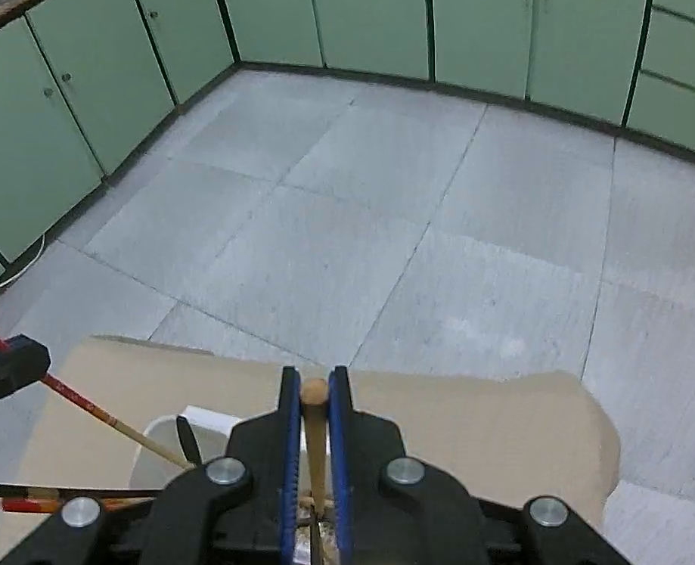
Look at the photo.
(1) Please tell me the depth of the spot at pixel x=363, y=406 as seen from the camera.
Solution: The camera is 0.425 m from the spot at pixel x=363, y=406.
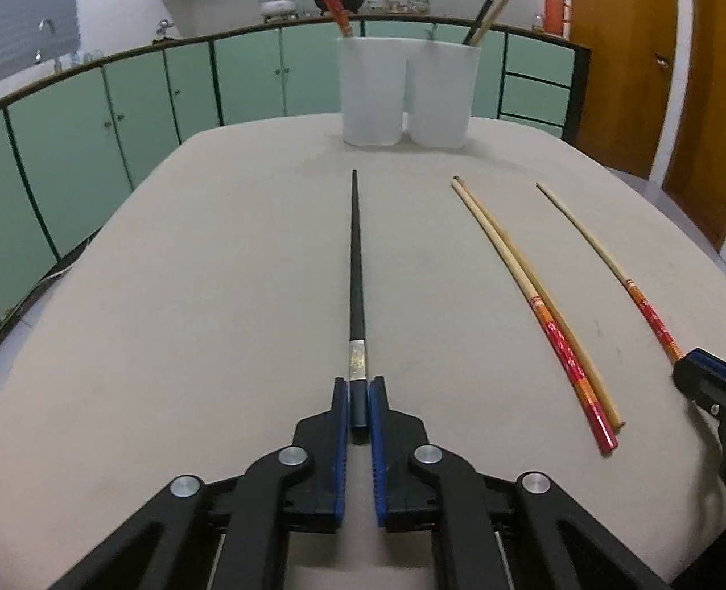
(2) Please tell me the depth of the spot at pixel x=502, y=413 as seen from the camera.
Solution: The camera is 0.125 m from the spot at pixel x=502, y=413.
